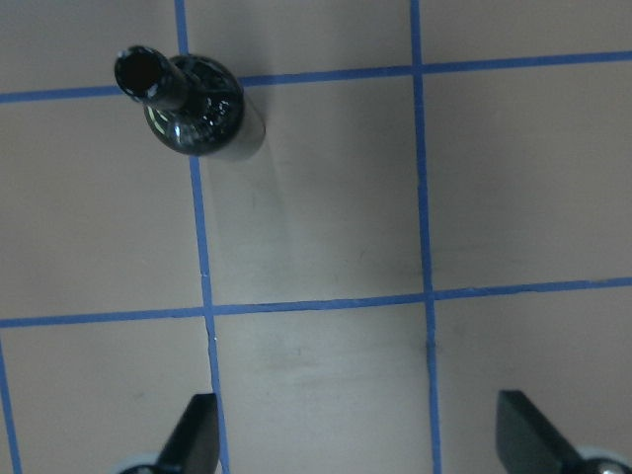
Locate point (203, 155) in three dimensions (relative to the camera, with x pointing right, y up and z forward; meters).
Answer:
(-0.086, 0.059, 0.336)

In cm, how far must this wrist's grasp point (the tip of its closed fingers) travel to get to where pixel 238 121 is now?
23.0

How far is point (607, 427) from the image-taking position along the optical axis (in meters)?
0.520

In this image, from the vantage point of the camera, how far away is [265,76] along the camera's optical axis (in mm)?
473

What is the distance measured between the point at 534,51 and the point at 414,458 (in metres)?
0.464

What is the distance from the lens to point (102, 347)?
0.504 metres

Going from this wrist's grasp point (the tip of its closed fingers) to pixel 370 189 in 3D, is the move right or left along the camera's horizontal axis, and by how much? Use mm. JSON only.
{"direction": "right", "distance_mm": 42}

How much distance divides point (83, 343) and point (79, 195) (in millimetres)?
163

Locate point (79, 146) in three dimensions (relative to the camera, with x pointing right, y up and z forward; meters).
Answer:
(-0.253, 0.094, 0.479)

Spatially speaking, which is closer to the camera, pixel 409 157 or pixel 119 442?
pixel 409 157

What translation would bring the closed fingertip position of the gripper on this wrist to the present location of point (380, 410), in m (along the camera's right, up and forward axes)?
(0.056, -0.138, 0.355)

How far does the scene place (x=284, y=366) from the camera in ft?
1.668

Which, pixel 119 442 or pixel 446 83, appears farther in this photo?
pixel 119 442

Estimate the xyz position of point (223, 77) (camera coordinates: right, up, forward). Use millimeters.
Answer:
(-68, 112, 322)

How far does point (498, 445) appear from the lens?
0.145 metres

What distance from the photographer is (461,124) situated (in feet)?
1.577

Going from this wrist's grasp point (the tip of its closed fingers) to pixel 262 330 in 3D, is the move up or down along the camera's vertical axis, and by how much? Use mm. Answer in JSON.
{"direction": "down", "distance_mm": 45}

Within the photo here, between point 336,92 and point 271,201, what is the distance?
0.133 meters

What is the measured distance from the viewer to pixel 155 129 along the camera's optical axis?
0.320 m

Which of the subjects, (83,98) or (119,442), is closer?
(83,98)

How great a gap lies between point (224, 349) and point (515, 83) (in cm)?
42.2

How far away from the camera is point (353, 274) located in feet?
1.632

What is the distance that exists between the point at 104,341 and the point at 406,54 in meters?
0.447

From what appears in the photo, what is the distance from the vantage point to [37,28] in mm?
465

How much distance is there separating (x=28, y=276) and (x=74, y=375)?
12.0cm
